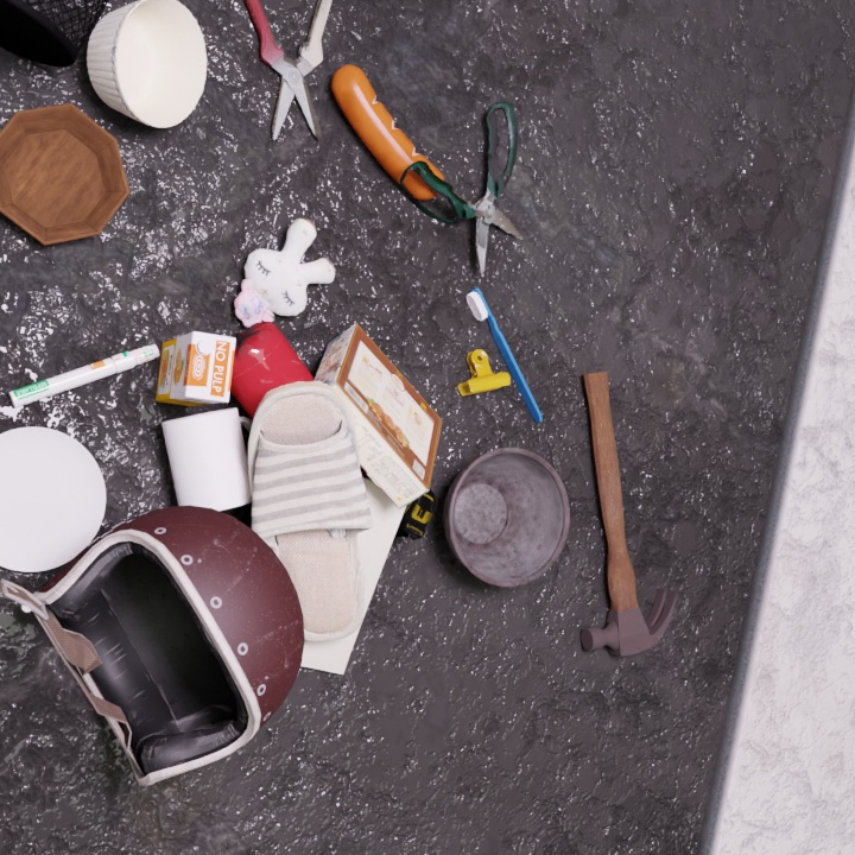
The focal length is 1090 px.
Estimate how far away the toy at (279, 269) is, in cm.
109.5
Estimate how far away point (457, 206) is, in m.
1.148
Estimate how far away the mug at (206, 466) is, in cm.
106.0
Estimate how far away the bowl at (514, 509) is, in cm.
116.4
